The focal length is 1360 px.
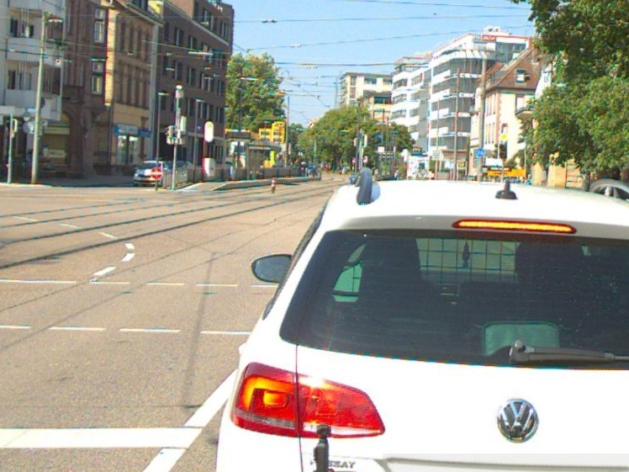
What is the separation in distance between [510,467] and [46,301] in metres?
11.8

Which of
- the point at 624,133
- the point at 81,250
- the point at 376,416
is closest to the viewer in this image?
the point at 376,416

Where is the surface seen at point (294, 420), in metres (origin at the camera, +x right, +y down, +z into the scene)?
(-0.05, 0.48, 3.74)

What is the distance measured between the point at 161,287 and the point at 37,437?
892 cm

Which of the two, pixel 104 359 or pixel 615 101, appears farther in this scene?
pixel 615 101

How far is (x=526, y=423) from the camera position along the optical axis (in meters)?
3.43

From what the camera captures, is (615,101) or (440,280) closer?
(440,280)

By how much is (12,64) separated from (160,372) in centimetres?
7083

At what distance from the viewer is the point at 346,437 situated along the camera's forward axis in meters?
3.59

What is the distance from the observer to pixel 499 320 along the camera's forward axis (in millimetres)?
3645

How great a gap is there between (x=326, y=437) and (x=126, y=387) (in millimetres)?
5739

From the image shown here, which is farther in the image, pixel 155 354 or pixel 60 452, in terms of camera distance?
pixel 155 354

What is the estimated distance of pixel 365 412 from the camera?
363 centimetres

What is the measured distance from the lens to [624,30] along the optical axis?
28.7 metres

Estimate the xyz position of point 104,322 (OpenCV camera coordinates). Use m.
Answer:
(-1.92, 0.76, 12.88)

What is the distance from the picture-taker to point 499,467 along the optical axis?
3608 mm

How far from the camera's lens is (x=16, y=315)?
13.4 m

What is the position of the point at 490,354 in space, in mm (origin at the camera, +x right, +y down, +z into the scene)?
(472, 304, 3633)

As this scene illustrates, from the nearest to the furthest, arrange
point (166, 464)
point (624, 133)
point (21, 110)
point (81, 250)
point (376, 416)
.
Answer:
point (376, 416) → point (166, 464) → point (81, 250) → point (624, 133) → point (21, 110)

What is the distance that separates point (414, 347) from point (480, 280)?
1.03 ft

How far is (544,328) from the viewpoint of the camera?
3685mm

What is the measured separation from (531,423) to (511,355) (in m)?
0.19

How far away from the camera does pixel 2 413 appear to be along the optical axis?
8150 mm
